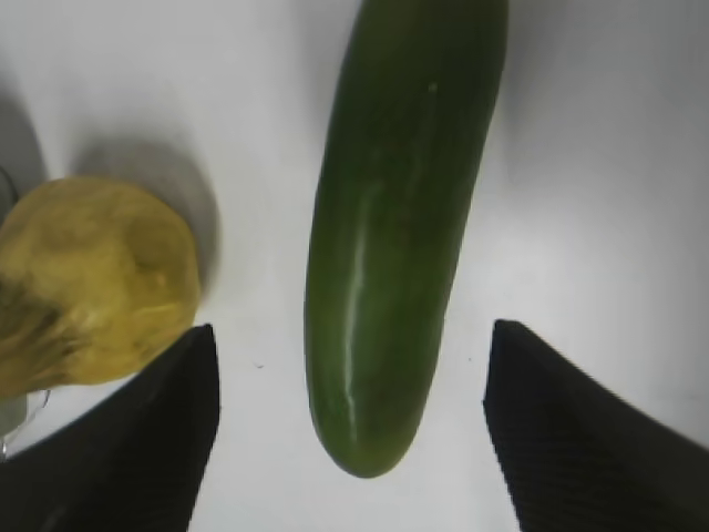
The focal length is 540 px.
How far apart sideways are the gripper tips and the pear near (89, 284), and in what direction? Laterally, the pear near (89, 284) lies away from the gripper tips by 8.0 centimetres left.
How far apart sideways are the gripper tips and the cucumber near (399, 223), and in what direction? Laterally, the cucumber near (399, 223) lies away from the gripper tips by 1.4 centimetres right.
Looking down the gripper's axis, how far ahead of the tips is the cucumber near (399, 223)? Looking down the gripper's axis, the fingertips are behind the cucumber near (399, 223) by 4.0 centimetres.
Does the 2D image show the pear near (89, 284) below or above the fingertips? The pear near (89, 284) appears above the fingertips in the 2D image.
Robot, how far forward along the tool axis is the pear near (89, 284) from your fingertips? The remaining forward travel before the fingers are even with the pear near (89, 284) is 5.2 centimetres.
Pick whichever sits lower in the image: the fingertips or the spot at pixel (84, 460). The spot at pixel (84, 460) is lower in the image.
